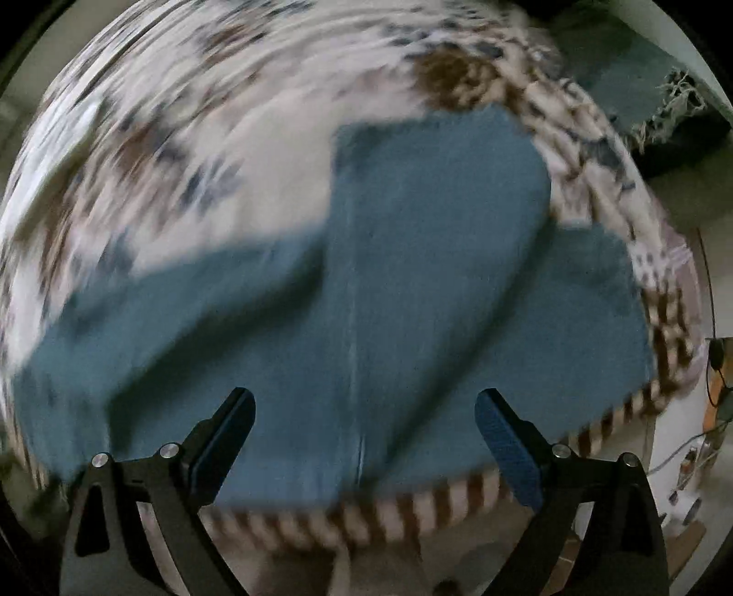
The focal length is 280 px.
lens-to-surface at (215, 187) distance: 0.229 m.
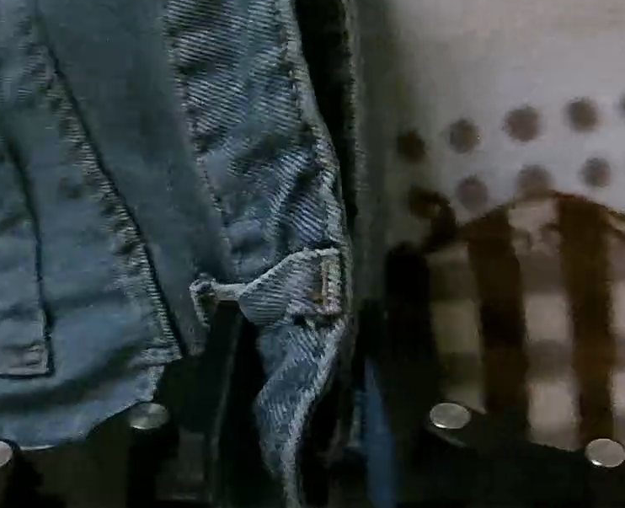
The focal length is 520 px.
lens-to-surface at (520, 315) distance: 0.169 m.
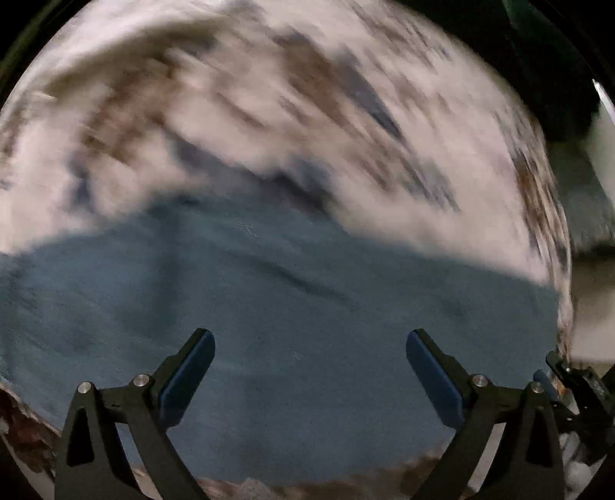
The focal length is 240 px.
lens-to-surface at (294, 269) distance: 0.265 m.
